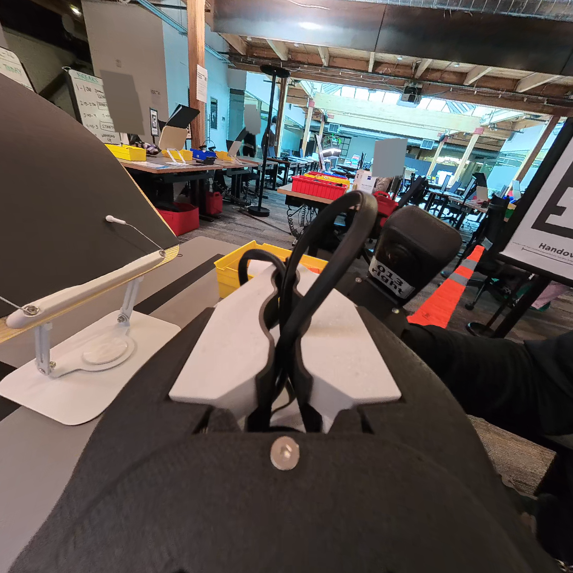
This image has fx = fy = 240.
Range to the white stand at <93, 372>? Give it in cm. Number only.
39.2
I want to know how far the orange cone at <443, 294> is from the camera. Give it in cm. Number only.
173.0
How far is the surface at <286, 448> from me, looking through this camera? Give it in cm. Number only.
5.1
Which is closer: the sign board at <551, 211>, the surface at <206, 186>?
sign board at <551, 211>
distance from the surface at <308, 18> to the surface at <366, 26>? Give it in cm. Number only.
80.7
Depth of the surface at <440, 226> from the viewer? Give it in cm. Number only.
14.1
